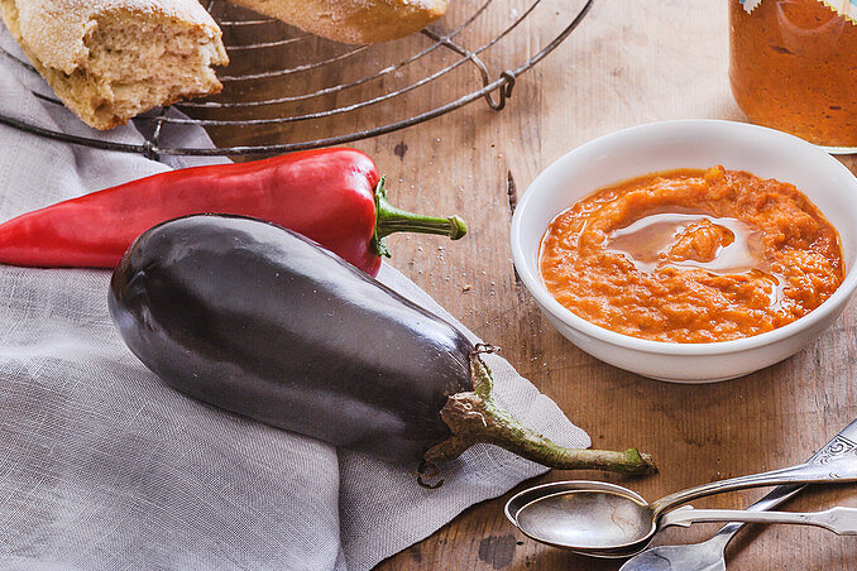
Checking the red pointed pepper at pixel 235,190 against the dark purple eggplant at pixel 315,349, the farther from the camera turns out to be the red pointed pepper.
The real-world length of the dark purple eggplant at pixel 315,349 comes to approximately 20.3 cm.
